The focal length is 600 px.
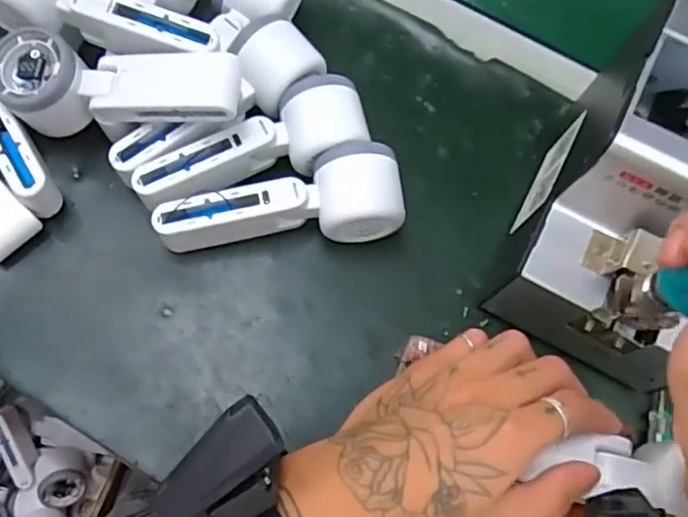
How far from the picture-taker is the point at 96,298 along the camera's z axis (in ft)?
1.34

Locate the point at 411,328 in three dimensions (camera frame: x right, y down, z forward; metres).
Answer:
(0.047, 0.049, 0.427)

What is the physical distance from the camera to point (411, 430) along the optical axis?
0.31 metres

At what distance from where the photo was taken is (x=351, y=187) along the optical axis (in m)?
0.41

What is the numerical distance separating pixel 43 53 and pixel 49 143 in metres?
0.06

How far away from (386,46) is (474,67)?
0.07 meters

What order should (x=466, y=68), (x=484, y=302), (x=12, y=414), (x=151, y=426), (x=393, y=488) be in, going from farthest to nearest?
(x=12, y=414) > (x=466, y=68) > (x=484, y=302) > (x=151, y=426) > (x=393, y=488)

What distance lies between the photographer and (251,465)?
0.941 ft

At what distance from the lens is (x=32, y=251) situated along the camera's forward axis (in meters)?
0.41

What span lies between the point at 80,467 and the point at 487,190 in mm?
622

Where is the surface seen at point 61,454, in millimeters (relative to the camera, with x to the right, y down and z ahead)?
(-369, 256, 763)

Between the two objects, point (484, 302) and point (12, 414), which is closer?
point (484, 302)

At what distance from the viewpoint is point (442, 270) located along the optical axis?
43.9 centimetres

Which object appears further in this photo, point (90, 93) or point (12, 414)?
point (12, 414)

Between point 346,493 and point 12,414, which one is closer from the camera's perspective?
point 346,493

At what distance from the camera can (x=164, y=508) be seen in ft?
0.93

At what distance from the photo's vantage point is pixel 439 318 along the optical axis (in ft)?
1.41

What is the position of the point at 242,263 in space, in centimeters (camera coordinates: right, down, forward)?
(-7.3, 0.4, 42.5)

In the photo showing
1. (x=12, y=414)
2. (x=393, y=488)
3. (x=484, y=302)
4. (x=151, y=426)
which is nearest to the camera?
(x=393, y=488)

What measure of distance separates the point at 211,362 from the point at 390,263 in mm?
145

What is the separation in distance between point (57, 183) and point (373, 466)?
297mm

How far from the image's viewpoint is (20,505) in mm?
735

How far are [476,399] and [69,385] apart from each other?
0.866ft
